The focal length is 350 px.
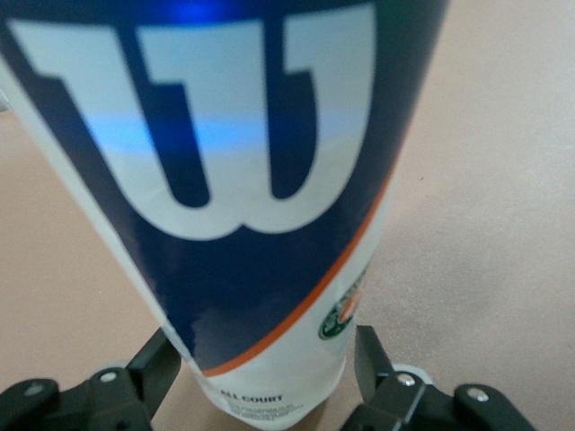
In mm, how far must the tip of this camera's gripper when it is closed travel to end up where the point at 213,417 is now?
52

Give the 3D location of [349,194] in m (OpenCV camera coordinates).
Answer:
(0.013, -0.005, 0.076)

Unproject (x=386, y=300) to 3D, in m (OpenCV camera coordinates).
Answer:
(0.061, 0.051, 0.221)

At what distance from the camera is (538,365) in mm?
192

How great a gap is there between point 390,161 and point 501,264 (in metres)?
0.203

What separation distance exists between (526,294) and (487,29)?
0.446m

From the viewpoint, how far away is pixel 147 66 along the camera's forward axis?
0.184 ft

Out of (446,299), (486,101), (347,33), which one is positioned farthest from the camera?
(486,101)

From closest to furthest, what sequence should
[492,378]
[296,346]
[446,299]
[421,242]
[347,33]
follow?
[347,33]
[296,346]
[492,378]
[446,299]
[421,242]

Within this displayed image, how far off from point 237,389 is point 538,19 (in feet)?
2.162

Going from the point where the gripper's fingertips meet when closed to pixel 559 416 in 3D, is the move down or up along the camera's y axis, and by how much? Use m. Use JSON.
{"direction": "down", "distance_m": 0.038}

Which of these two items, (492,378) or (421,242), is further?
(421,242)

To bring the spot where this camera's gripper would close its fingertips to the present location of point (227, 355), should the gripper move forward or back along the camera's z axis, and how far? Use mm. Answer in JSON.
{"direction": "back", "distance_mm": 67}

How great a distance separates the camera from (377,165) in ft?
0.250

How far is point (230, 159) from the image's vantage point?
65 millimetres

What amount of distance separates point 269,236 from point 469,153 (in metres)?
0.298

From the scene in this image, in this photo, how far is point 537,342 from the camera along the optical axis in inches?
7.89

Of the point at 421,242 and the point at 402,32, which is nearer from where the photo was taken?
the point at 402,32

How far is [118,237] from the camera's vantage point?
0.078 metres

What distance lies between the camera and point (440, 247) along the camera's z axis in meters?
0.247

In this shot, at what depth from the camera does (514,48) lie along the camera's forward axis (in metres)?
0.452

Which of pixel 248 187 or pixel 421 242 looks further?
pixel 421 242

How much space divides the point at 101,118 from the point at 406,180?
26.5 cm

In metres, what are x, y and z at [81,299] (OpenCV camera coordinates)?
(-0.136, 0.052, 0.226)

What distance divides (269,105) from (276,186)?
0.016 metres

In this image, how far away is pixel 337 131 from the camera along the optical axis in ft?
0.219

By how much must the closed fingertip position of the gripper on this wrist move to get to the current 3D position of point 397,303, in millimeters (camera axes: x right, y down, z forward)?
(78, -9, 55)
